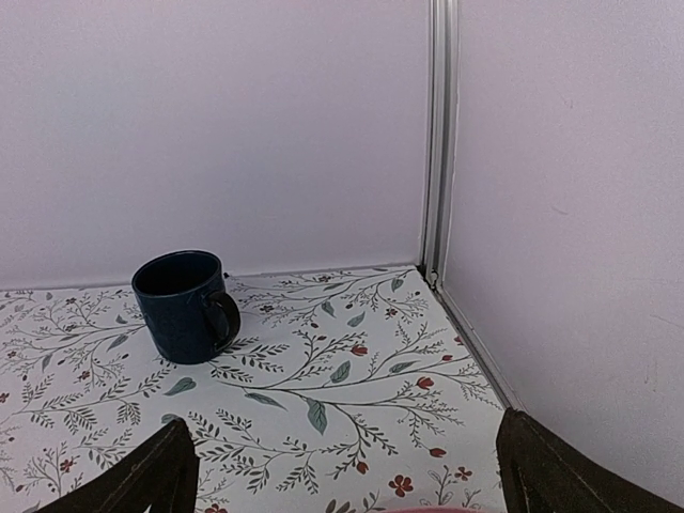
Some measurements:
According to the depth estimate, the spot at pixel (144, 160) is 42.5 cm from the camera.
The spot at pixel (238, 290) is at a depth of 45.2 cm.
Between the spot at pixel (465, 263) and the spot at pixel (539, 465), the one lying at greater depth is the spot at pixel (465, 263).
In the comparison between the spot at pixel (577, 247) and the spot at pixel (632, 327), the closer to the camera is the spot at pixel (632, 327).
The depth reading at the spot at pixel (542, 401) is 28.5 cm.
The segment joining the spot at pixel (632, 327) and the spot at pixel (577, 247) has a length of 8.1 cm.
